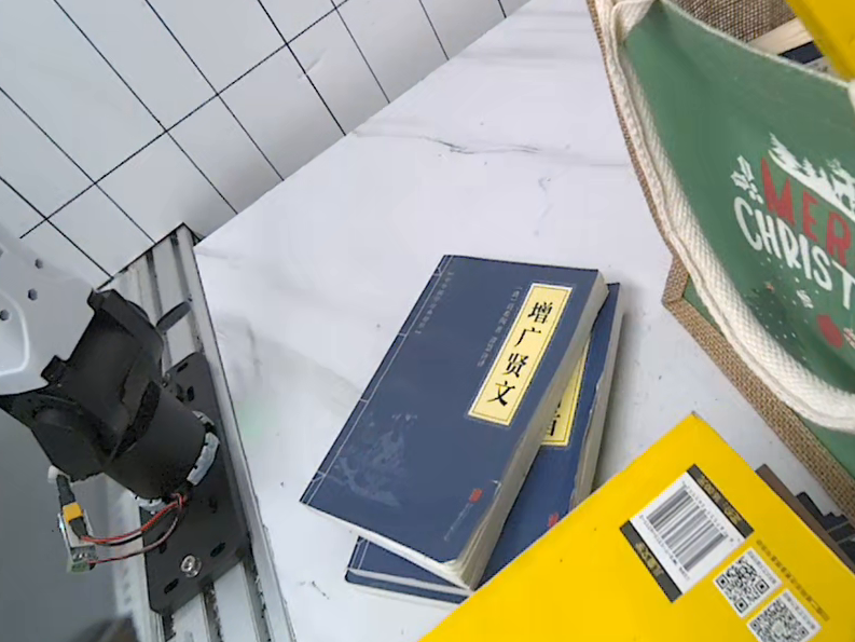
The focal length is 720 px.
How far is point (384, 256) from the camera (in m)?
0.601
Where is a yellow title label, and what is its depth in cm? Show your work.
Pixel: (516, 360)
Opposite edges: (489, 421), (551, 285)
Apparent size = sqrt((551 - 489)**2 + (421 - 285)**2) = 149 px
Actual size ~ 8.9 cm
Distance = focal length * actual size / apparent size = 720 * 8.9 / 149 = 43.0 cm
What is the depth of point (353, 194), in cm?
67.8
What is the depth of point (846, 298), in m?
0.234
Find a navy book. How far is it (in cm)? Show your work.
Pixel: (430, 454)
Opposite edges: (385, 547), (538, 265)
Apparent size = sqrt((538 - 385)**2 + (547 - 265)**2) = 321 px
Actual size ~ 18.2 cm
Distance = focal length * actual size / apparent size = 720 * 18.2 / 321 = 40.8 cm
